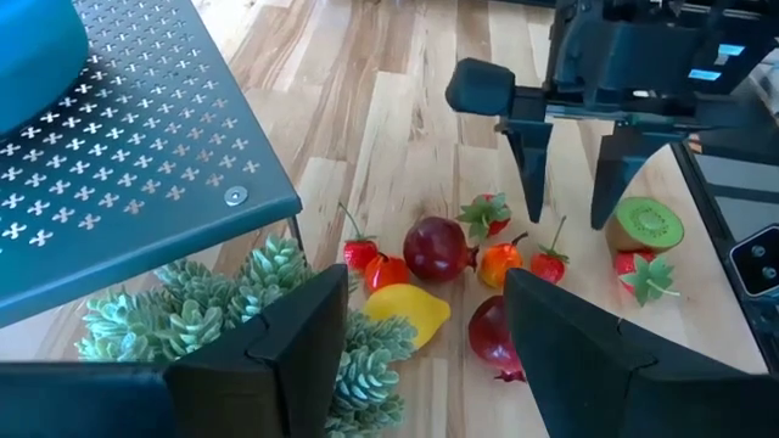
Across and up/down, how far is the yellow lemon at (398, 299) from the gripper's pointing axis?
left: 0.006 m; down: 0.080 m
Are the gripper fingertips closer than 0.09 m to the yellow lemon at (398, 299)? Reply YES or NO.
NO
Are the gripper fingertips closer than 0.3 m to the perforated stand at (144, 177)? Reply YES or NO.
YES
